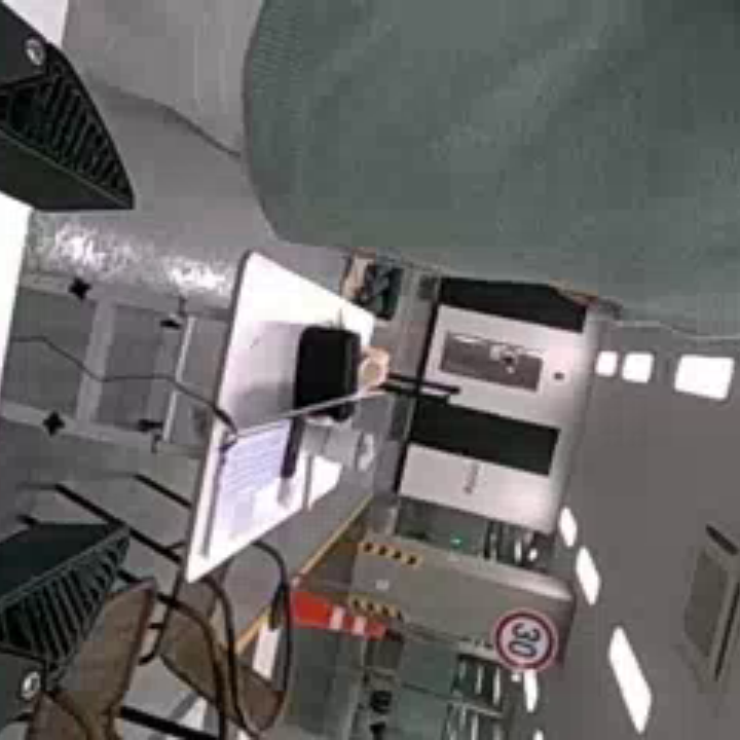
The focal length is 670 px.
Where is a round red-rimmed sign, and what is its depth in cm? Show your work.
Position in the image: (525, 627)
Edge pixels: (494, 641), (556, 641)
Size in pixels = 556 - 494 = 62 px
Physical size: about 43.3 cm
Depth = focal length * physical size / size in pixels = 670 * 43.3 / 62 = 467.9 cm
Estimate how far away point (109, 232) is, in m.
1.950
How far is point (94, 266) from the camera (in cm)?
190.7
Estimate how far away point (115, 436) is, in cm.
128.5
